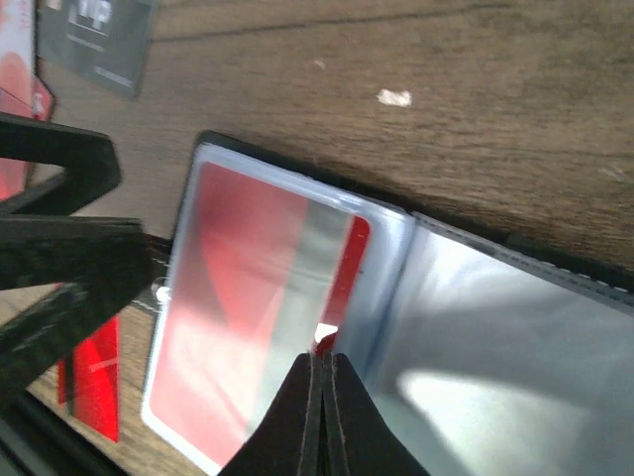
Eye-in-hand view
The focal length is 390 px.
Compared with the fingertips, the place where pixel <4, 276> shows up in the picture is higher.
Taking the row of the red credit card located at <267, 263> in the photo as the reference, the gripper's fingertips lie below it.
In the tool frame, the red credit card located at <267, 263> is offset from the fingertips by 1 in left, 1 in up and 1 in forward.
